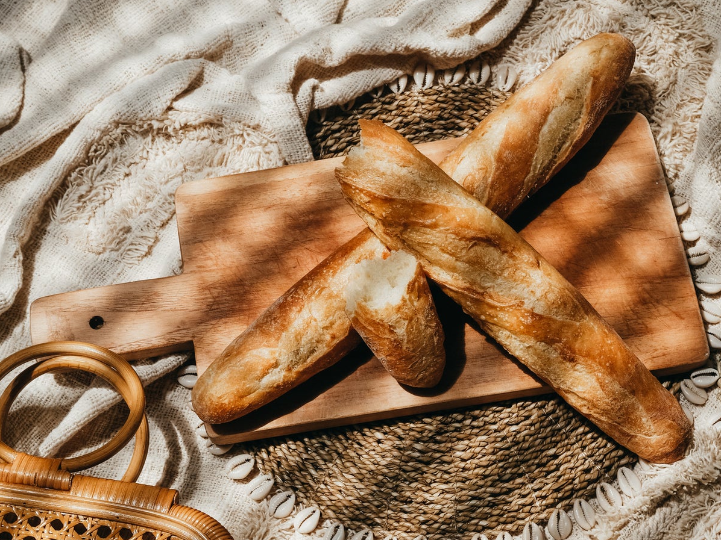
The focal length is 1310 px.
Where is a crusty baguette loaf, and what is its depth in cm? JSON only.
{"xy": [471, 162], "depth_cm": 90.2}
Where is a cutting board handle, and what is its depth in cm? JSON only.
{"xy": [125, 316], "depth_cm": 93.9}
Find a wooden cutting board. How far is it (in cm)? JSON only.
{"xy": [317, 218], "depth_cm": 95.8}
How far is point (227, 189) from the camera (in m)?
0.959
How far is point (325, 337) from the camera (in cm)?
88.2
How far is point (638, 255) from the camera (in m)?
0.953
